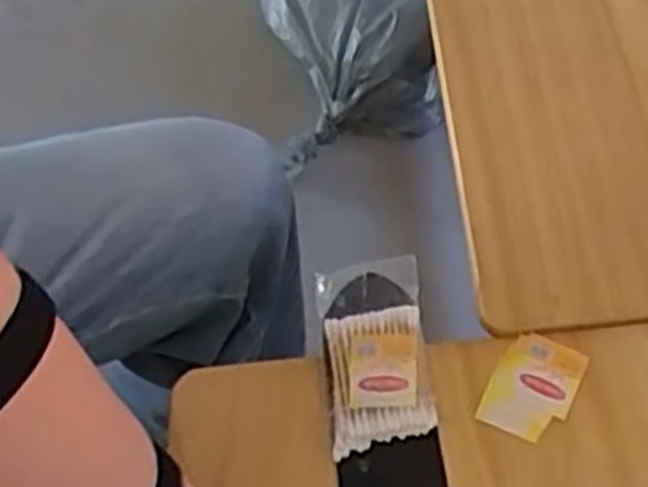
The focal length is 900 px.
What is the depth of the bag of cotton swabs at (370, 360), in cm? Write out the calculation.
Edges: (362, 265), (385, 444)
Real span ≈ 11.0 cm
Span in the image = √((385 - 362)² + (444 - 265)²) = 180 px
Depth = focal length · real span / span in the image = 900 · 11.0 / 180 = 55.0 cm
